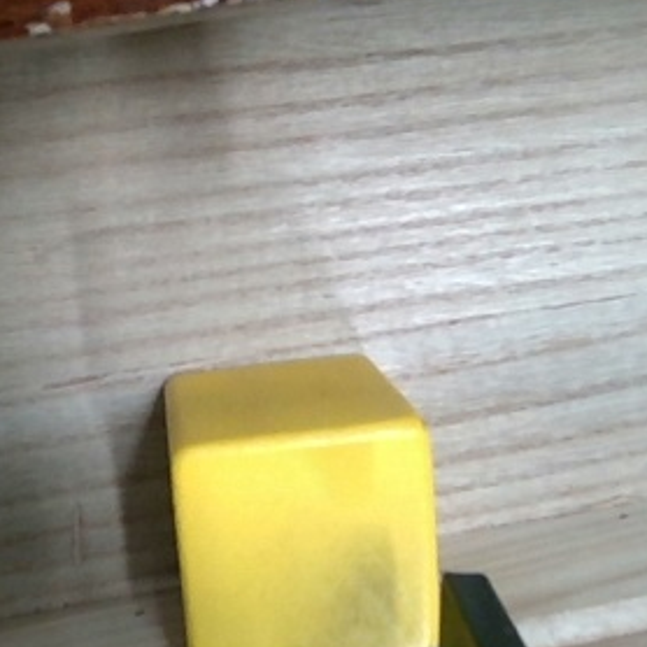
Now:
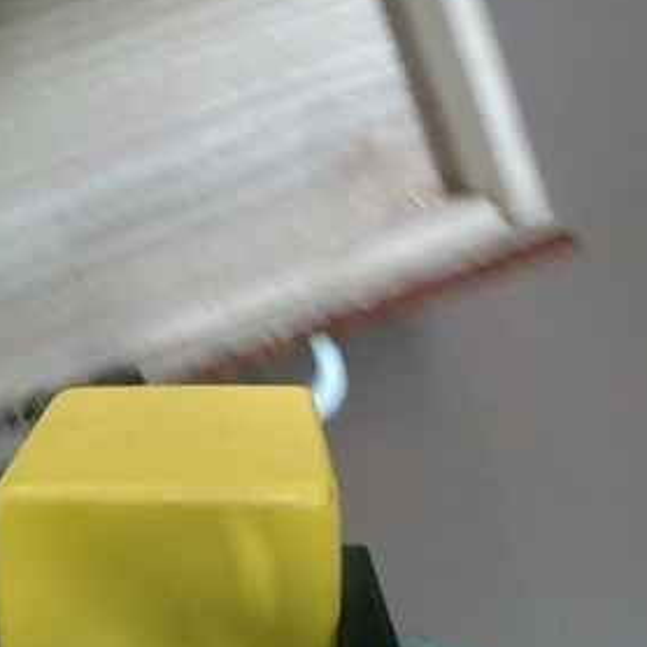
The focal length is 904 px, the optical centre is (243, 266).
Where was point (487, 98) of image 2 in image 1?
out of view
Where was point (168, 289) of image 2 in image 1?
[527, 507]
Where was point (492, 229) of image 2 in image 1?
out of view
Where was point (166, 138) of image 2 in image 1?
[587, 290]
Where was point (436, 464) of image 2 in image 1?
out of view
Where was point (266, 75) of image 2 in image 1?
out of view
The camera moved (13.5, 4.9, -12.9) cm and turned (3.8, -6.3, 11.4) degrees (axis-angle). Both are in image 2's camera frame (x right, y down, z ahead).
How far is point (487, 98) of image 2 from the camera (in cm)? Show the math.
Match in image 1: out of view, so can't triangulate
Depth ≈ 29.9 cm
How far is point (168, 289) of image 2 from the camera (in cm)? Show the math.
Match in image 1: (527, 507)
Lens distortion: small
With the camera's turn undone = (527, 507) rotated by (-3.8, 6.3, -11.4) degrees = (698, 509)
Parallax in x = 698 − 168 = 530 px
Pixels from centre = 698 − 243 = 455 px
Depth = (focal length × move right − pixels from centre × move ahead) ÷ parallax = (904 × 13.5 − 455 × (-12.9)) ÷ 530 = (12204 − (-5869.5)) ÷ 530 = 18073.5 ÷ 530 = 34.1 cm
